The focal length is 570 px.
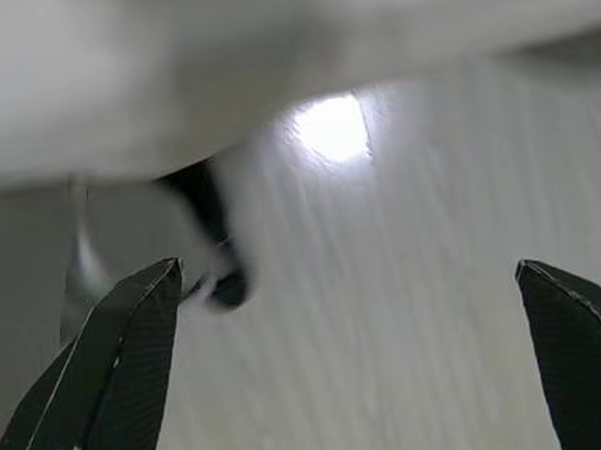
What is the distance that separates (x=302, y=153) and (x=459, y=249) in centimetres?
19.2

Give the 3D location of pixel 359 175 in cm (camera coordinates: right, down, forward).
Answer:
(6.0, -5.0, 56.6)

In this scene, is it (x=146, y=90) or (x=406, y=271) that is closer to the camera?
(x=146, y=90)

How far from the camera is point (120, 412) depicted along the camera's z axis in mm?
77

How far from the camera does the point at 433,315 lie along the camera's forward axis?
1.999 ft

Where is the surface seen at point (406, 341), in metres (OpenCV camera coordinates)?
(0.114, 0.126, 0.617)

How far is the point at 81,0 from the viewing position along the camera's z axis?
14.9 cm

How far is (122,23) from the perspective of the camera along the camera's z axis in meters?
0.158

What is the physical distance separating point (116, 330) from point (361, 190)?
499 millimetres

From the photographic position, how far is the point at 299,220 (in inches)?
22.62

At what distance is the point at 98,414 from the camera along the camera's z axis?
0.231 ft

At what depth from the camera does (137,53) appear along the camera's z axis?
0.172 metres

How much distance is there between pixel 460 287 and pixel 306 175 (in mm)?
203

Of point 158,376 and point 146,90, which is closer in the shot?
point 158,376

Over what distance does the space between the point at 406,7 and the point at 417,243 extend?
0.420 metres

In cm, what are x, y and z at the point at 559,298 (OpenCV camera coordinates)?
(4.3, 1.2, 9.4)

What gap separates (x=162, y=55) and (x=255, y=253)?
409mm

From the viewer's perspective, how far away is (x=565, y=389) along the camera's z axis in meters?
0.093

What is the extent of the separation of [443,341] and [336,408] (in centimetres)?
14.1

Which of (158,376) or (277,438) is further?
(277,438)

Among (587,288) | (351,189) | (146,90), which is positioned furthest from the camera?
(351,189)

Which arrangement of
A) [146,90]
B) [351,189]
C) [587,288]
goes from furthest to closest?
[351,189], [146,90], [587,288]

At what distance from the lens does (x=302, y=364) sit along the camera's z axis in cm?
62.2
